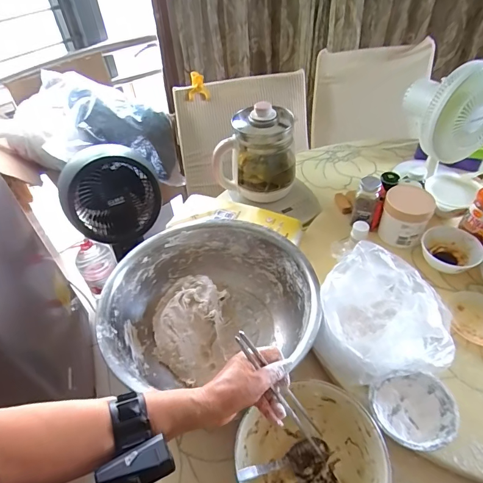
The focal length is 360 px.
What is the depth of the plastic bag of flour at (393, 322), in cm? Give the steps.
Endpoints: (367, 240), (367, 385)
Actual size ≈ 23.8 cm
Apparent size = 385 − 240 = 145 px
Distance = focal length × actual size ÷ apparent size = 360 × 23.8 ÷ 145 = 59.1 cm
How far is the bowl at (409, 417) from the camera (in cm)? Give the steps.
Endpoints: (372, 411), (459, 412)
Actual size ≈ 13.0 cm
Apparent size = √((459 − 372)² + (412 − 411)²) = 87 px
Distance = focal length × actual size ÷ apparent size = 360 × 13.0 ÷ 87 = 53.8 cm
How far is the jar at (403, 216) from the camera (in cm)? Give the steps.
Endpoints: (413, 185), (398, 247)
Actual size ≈ 14.1 cm
Apparent size = √((413 − 398)² + (247 − 185)²) = 64 px
Distance = focal length × actual size ÷ apparent size = 360 × 14.1 ÷ 64 = 79.3 cm
